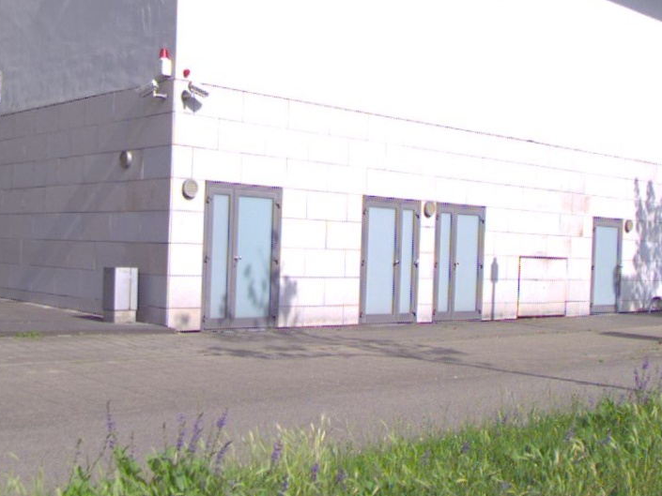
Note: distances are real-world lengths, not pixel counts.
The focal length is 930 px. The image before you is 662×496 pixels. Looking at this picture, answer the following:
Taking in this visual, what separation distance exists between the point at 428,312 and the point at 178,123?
6.28 meters

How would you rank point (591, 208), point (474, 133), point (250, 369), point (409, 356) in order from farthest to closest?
point (591, 208) → point (474, 133) → point (409, 356) → point (250, 369)

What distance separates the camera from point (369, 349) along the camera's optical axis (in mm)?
12193

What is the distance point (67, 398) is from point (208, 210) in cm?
643

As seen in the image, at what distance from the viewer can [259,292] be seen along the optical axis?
14606mm

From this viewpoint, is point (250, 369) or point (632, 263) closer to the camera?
point (250, 369)

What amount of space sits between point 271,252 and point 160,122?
265 cm

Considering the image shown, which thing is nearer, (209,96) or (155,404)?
(155,404)

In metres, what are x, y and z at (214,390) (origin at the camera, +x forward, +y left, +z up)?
(8.45, 1.06, -1.25)

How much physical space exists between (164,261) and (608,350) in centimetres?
639

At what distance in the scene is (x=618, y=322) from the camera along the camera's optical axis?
1854 cm

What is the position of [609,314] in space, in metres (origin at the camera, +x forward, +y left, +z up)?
(20.55, -5.99, -1.38)

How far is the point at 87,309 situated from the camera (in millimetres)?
15079

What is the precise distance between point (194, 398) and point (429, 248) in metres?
9.93

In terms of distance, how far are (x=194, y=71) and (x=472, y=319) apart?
24.0ft

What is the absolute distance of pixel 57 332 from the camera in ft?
39.1

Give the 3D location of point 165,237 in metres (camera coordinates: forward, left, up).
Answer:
(13.50, 2.42, 0.14)

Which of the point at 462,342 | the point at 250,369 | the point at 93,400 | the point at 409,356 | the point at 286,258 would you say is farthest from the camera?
the point at 286,258

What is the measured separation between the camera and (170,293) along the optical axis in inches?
529

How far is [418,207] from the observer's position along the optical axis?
17.1 meters

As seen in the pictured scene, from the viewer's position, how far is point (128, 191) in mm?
14328

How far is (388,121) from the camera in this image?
16.5 metres
